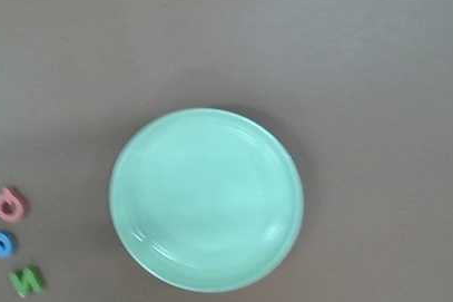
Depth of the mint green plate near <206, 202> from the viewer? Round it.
About 47 centimetres.
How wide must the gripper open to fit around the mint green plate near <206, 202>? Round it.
20 centimetres or so.
